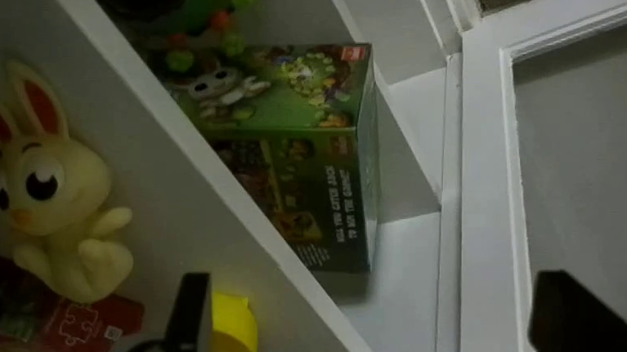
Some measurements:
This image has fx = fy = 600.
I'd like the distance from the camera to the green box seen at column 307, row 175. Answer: 50.9 centimetres
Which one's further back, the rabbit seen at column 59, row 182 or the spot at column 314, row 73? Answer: The spot at column 314, row 73
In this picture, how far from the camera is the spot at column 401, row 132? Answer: 62.2 centimetres
